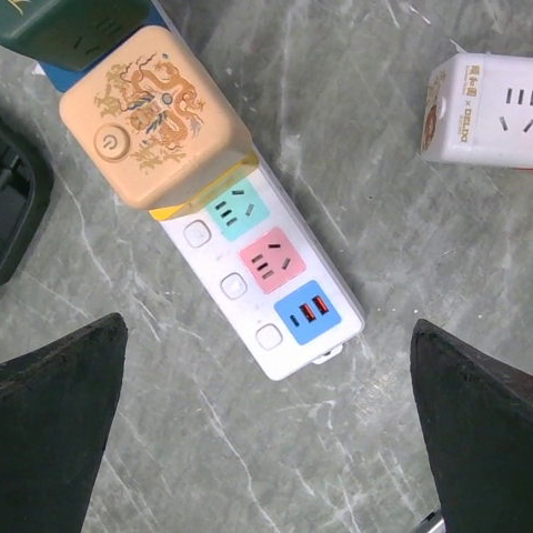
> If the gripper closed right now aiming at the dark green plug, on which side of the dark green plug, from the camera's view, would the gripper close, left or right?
right
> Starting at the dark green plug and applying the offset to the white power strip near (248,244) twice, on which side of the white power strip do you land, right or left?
right
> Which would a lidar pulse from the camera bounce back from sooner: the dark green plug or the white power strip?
the dark green plug
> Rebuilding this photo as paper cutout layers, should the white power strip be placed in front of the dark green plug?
no
